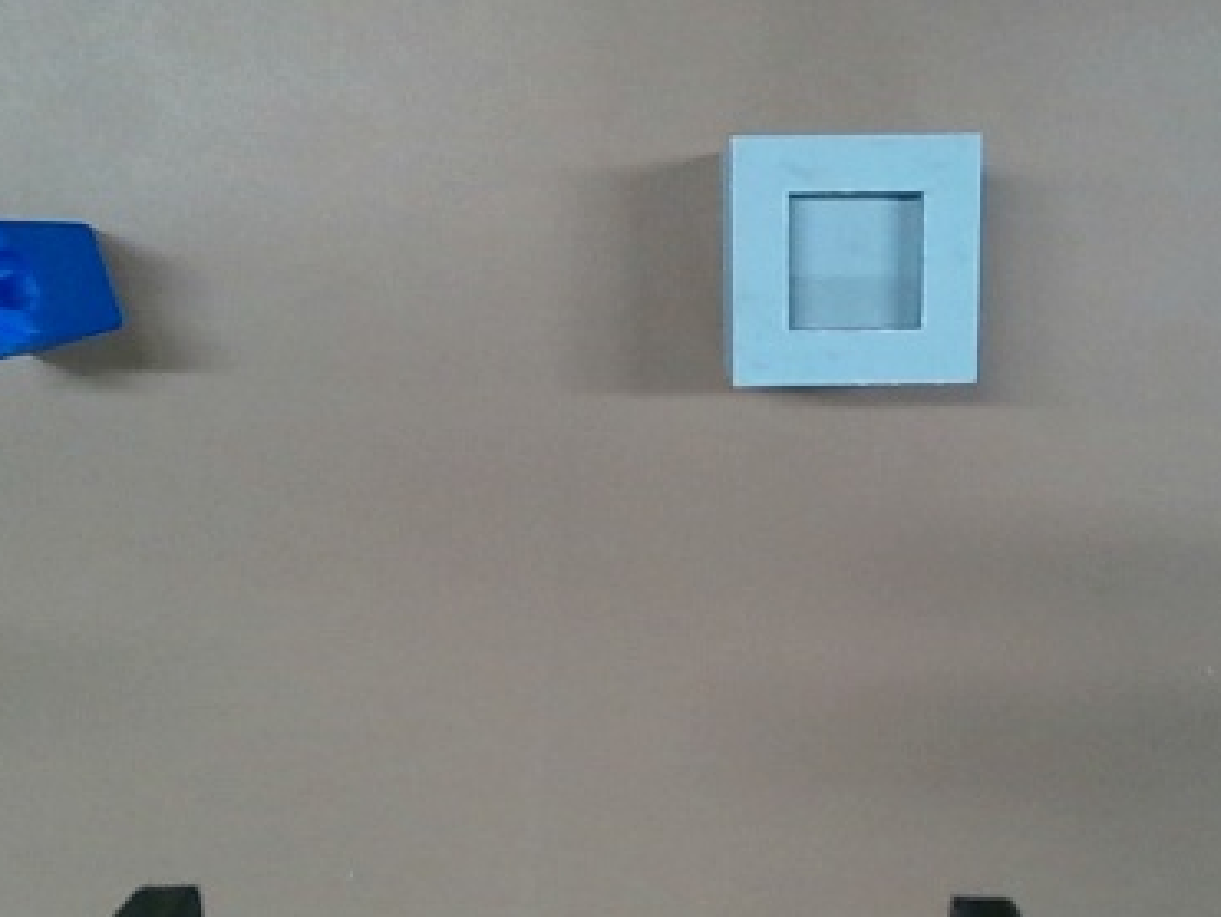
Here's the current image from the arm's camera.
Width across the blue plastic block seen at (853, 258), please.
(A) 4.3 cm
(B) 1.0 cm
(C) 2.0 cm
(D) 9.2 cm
(D)
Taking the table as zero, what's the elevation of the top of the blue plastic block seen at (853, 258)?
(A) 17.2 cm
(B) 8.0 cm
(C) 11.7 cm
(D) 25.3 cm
(B)
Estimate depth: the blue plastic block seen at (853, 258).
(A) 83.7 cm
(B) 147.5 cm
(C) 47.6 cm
(C)
